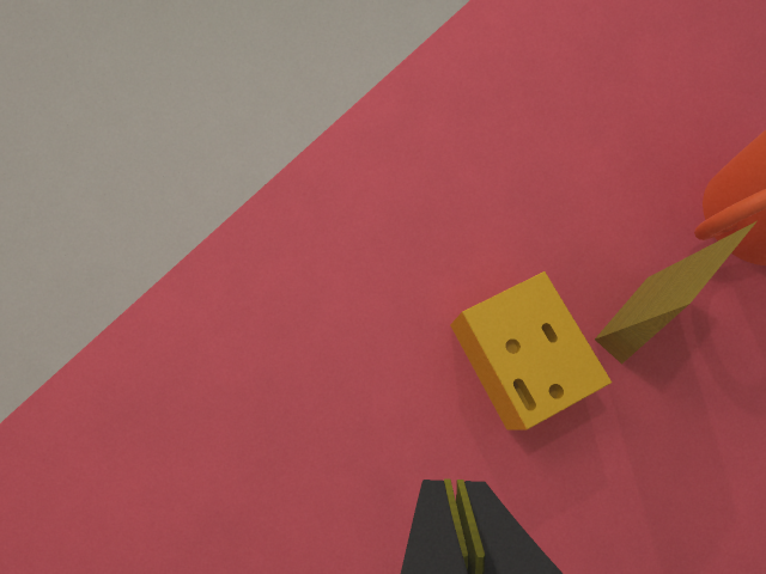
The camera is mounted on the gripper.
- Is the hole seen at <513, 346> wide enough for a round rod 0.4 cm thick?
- Yes
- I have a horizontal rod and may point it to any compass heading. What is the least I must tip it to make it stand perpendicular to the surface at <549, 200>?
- 90°
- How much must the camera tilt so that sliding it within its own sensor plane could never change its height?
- 16°
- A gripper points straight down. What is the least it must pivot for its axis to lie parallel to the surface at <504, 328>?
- 90°
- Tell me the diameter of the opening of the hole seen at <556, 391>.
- 0.8 cm
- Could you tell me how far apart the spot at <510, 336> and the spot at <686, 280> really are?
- 9.5 cm
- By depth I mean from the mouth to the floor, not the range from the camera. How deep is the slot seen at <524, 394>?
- 1.2 cm
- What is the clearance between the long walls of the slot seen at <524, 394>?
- 0.6 cm
